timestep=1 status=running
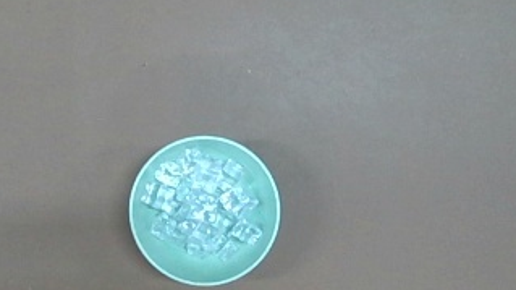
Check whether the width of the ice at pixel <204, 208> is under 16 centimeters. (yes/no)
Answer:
Yes
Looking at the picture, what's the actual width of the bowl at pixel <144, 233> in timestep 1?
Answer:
~13.8 centimeters
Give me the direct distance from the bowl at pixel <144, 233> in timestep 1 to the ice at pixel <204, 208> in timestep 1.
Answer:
~6.0 centimeters
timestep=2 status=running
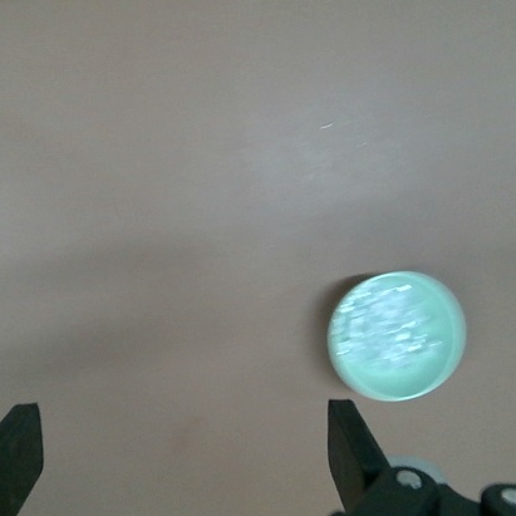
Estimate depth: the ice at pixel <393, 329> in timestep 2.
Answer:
~52.8 centimeters
